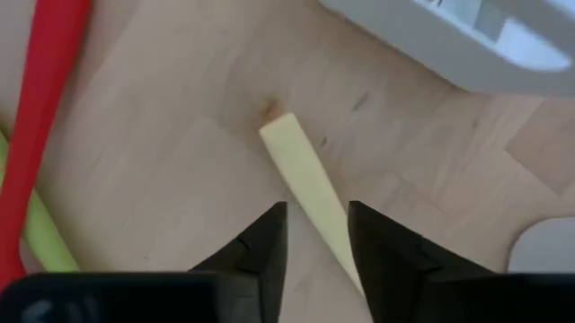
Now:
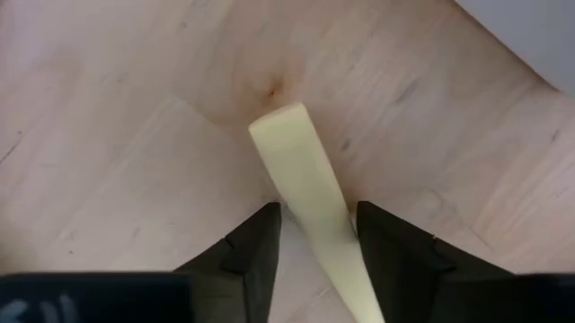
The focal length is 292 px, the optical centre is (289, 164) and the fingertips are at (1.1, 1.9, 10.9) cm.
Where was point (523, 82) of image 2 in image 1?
[440, 90]
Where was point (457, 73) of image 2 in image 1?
[394, 86]
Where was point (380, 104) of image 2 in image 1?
[343, 111]
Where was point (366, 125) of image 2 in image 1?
[336, 126]
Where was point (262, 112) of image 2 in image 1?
[265, 122]
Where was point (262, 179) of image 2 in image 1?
[268, 170]
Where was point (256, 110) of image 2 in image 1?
[260, 122]
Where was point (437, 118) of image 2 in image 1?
[386, 118]
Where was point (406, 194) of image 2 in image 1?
[373, 175]
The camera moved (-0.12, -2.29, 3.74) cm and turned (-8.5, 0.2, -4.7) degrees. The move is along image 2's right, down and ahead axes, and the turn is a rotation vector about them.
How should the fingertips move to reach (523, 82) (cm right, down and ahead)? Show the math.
Match in image 1: (440, 90)
Lens distortion: small
Corrected for the turn = (440, 90) rotated by (8.5, -0.2, 4.7) degrees = (453, 55)
Shift in x = 453 - 523 = -70 px
Pixels from centre = 453 - 289 = 164 px
Depth = (focal length * move right - pixels from centre * move ahead) / shift = (292 * (-0.12) - 164 * 3.74) / (-70) = (-35.04 - 613.36) / (-70) = -648.4 / (-70) = 9.3 cm
Right of the camera = (x - centre x) * depth / focal length = (523 - 289) * 9.3 / 292 = 7.5 cm
Down from the camera = (y - centre y) * depth / focal length = (82 - 164) * 9.3 / 292 = -2.6 cm
From the fingertips = (right, down, depth) - fingertips = (7.5, -2.6, 9.3) - (1.1, 1.9, 10.9) = (6.4, -4.5, -1.6) cm
Would the fingertips close on that exact spot? no
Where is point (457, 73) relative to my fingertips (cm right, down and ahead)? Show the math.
Match in image 1: (394, 86)
Lens distortion: small
Corrected for the turn = (394, 86) rotated by (8.5, -0.2, 4.7) degrees = (406, 47)
Shift in x = 406 - 457 = -51 px
Pixels from centre = 406 - 289 = 117 px
Depth = (focal length * move right - pixels from centre * move ahead) / shift = (292 * (-0.12) - 117 * 3.74) / (-51) = (-35.04 - 437.58) / (-51) = -472.62 / (-51) = 9.3 cm
Right of the camera = (x - centre x) * depth / focal length = (457 - 289) * 9.3 / 292 = 5.4 cm
Down from the camera = (y - centre y) * depth / focal length = (73 - 164) * 9.3 / 292 = -2.9 cm
From the fingertips = (right, down, depth) - fingertips = (5.4, -2.9, 9.3) - (1.1, 1.9, 10.9) = (4.3, -4.8, -1.6) cm
Would the fingertips close on that exact spot? no
